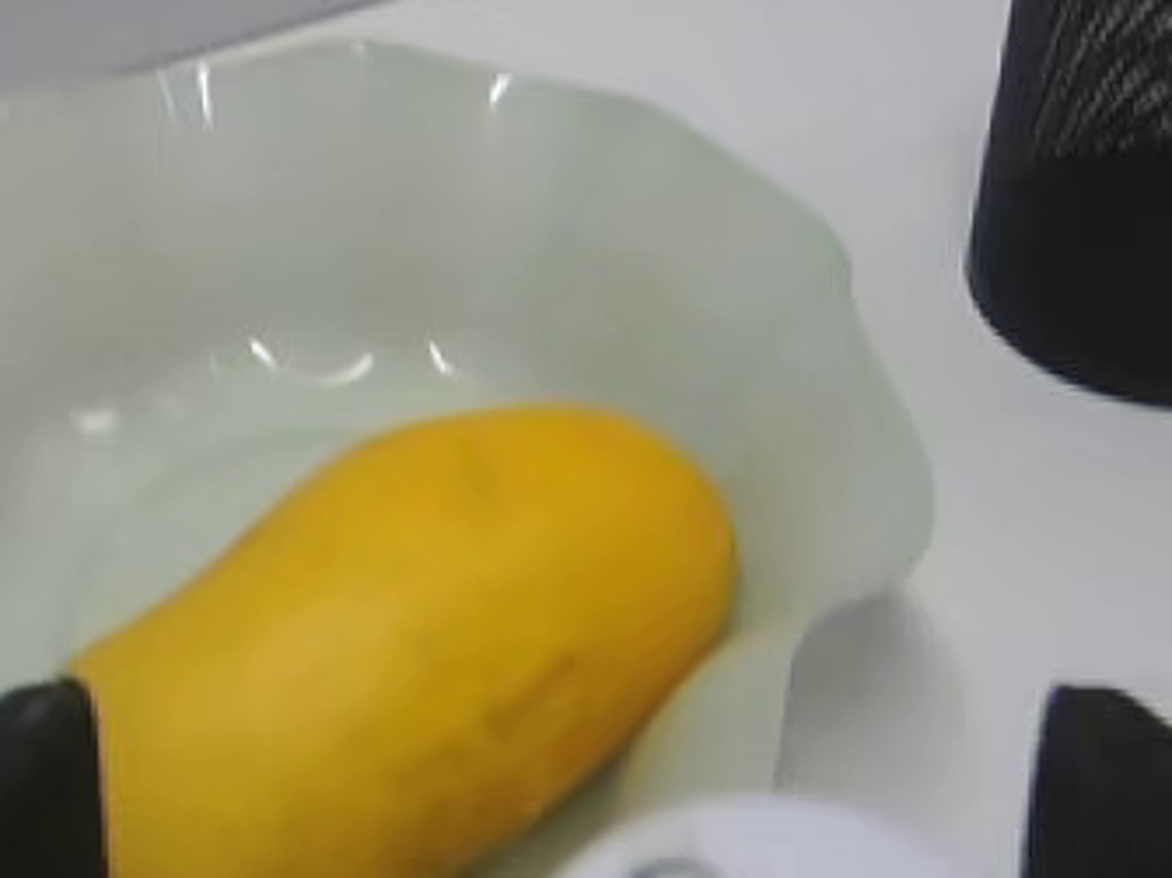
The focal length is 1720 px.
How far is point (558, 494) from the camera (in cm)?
26.5
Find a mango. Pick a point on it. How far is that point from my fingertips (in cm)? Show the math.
Where the fingertips would meet: pixel (550, 799), depth ≈ 12.0 cm
Mango: pixel (474, 599), depth ≈ 25.3 cm
Ahead = object depth − fingertip depth = 25.3 − 12.0 = 13.3 cm
Right of the fingertips ≈ -0.9 cm
Down from the fingertips ≈ 0.6 cm
Total distance = √(ahead² + right² + down²) = √(13.3² + (-0.9)² + 0.6²) = 13.3 cm
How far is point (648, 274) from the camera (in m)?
0.33
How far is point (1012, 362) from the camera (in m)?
0.36
